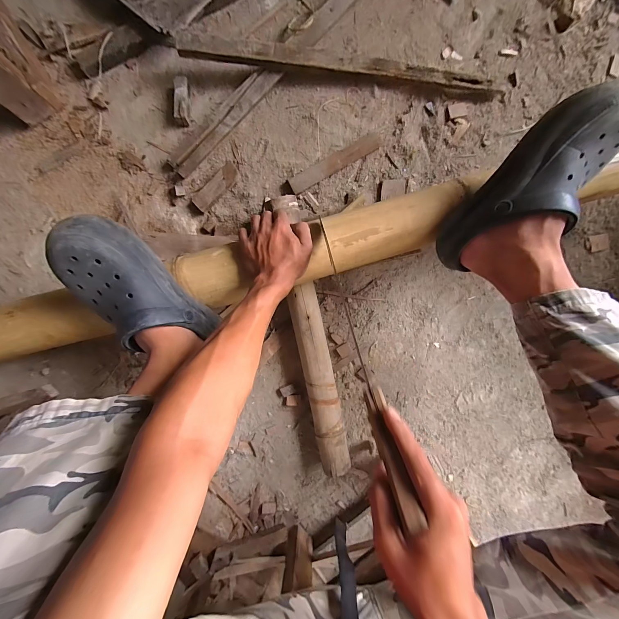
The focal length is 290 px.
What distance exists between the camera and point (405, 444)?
0.798 feet

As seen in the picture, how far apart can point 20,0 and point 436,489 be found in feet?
3.452

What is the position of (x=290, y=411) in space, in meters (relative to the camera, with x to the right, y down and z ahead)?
(-0.042, 0.222, 0.628)

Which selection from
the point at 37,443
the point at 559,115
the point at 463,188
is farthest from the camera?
the point at 463,188

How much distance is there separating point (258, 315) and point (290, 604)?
0.331 meters

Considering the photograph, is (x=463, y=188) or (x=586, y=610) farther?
(x=463, y=188)

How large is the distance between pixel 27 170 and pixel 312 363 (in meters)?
0.672

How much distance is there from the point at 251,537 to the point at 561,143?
874 millimetres

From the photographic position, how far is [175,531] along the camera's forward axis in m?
0.193

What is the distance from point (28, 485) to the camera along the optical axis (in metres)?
0.236

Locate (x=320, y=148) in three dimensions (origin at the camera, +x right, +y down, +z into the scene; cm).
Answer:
(2.2, -32.7, 58.5)

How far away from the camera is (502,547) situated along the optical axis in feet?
1.161

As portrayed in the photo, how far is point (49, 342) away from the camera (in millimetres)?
484

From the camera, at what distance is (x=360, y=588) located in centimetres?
38.8

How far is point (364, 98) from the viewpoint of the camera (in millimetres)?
576

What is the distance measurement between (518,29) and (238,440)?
1.047 metres

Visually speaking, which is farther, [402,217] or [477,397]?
[477,397]

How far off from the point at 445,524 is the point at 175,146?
2.277 ft

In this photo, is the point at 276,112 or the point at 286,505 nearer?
the point at 276,112

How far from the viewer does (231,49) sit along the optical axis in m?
0.512

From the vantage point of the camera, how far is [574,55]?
1.976 feet

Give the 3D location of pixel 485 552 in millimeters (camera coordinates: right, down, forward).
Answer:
(219, 301, 357)

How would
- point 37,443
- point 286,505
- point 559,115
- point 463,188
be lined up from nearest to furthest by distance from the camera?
point 37,443
point 559,115
point 463,188
point 286,505
